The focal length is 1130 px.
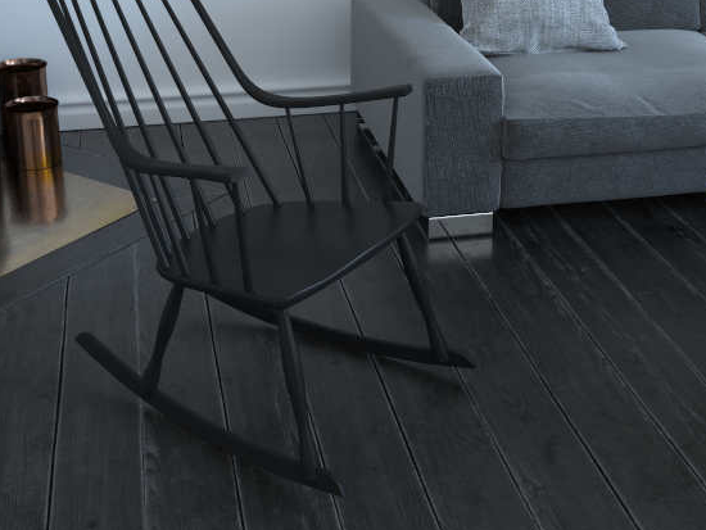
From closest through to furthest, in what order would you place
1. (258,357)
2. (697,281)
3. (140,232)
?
(258,357) → (697,281) → (140,232)

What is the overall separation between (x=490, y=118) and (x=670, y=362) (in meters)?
0.82

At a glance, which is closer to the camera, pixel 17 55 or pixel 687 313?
pixel 687 313

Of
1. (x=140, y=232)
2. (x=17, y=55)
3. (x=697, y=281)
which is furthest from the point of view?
(x=17, y=55)

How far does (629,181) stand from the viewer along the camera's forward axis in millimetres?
3206

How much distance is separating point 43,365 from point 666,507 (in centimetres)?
137

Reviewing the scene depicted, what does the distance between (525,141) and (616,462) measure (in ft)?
3.41

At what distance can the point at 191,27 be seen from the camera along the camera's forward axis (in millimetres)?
3919

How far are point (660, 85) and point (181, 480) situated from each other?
1817mm

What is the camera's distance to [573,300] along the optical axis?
2868 mm

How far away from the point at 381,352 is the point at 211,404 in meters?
0.41

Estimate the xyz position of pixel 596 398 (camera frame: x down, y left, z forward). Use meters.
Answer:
(0.28, -0.52, 2.49)

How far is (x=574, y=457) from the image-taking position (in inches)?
90.9

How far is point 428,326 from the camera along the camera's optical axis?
252cm

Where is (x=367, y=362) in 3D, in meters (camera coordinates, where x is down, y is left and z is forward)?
(0.22, -0.03, 2.62)

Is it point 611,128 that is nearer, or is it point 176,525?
point 176,525

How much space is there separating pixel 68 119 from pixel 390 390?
1.96m

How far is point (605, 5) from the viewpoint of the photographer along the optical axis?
12.2 feet

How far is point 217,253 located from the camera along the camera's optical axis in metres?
2.34

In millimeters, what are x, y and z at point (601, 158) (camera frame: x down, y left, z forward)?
(-297, -697, 3156)

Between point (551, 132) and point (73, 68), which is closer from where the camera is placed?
point (551, 132)

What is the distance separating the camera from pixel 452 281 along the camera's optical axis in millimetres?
2964

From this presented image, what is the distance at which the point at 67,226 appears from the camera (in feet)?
10.7
